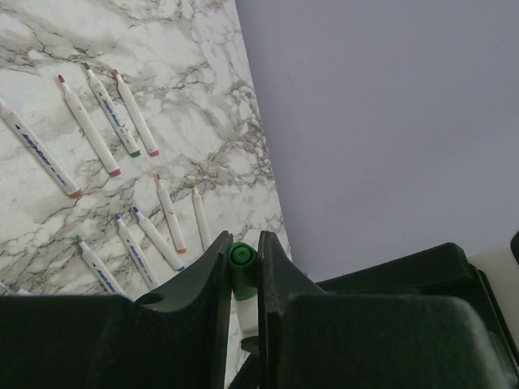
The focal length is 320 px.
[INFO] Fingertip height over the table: 9.2 inches
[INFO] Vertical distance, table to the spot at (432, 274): 12.2 inches
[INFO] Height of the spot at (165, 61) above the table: 0.0 inches
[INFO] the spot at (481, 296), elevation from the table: 13.0 inches
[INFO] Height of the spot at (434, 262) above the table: 12.3 inches
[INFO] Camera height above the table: 12.2 inches
